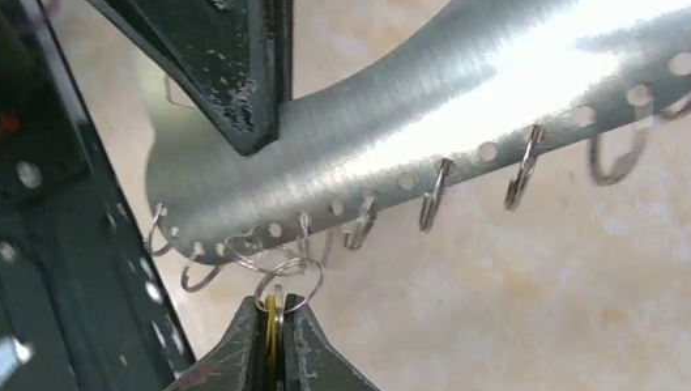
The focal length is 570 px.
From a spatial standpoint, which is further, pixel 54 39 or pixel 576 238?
pixel 54 39

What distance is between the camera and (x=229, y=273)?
328mm

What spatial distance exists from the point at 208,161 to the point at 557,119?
8.7 centimetres

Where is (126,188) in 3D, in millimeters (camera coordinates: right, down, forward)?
(-144, -4, 359)

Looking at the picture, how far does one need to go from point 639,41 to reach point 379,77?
0.050m

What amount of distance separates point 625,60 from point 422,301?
224mm

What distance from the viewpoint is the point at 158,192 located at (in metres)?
0.161

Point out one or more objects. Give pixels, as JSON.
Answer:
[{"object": "keyring", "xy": [446, 169]}, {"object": "keys", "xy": [272, 386]}]

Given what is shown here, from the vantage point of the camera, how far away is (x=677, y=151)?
1.175 ft

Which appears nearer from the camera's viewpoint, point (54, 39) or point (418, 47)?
point (418, 47)

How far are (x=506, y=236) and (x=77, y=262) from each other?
25.7 cm

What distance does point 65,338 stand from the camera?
30.8cm

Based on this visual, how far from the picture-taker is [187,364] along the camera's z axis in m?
0.302

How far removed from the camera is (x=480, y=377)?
296mm

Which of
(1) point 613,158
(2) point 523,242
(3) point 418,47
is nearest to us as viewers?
(3) point 418,47

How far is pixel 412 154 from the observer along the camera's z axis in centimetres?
12.9

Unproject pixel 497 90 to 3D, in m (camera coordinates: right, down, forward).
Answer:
(0.031, -0.021, 0.120)

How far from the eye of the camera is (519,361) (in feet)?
0.985
